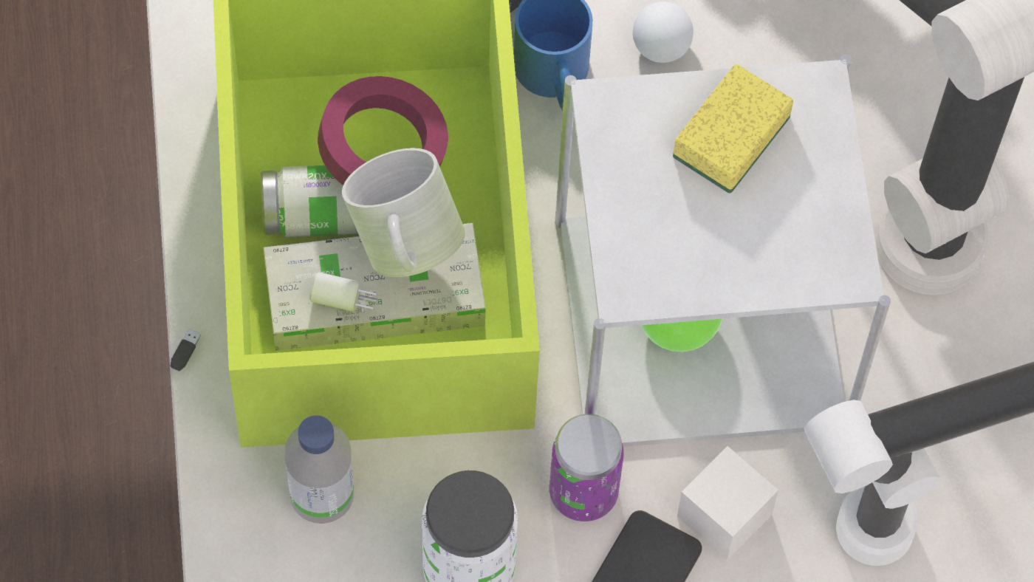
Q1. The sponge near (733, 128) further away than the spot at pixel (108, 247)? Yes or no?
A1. no

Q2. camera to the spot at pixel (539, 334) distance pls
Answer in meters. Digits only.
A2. 2.84

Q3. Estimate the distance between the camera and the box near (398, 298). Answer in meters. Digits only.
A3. 2.81

